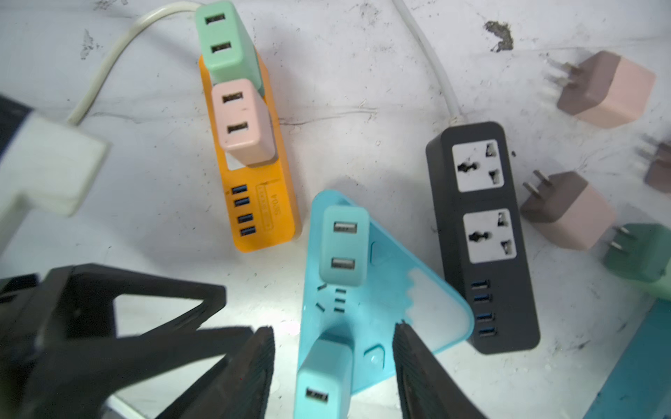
Prompt: Is the gripper pointing at the turquoise socket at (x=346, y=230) with an error of more than 4.4 centimetres? (Y/N)
Response: N

Prompt: In the picture, would the black power strip be moved right or left to get to the turquoise socket?
Response: left

Prompt: hey, is the green plug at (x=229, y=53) to the right of the gripper right now? (Y/N)
Response: N

Prompt: On screen, relative to the green plug, is the turquoise socket up or down?
Response: down

Prompt: If the robot picked up the green plug, which way would it have to carry it in the image to reach the black power strip, down or up?
Response: down

Prompt: Moving 10 centimetres along the pointing direction, do the gripper's fingertips overshoot the black power strip? (Y/N)
Response: Y

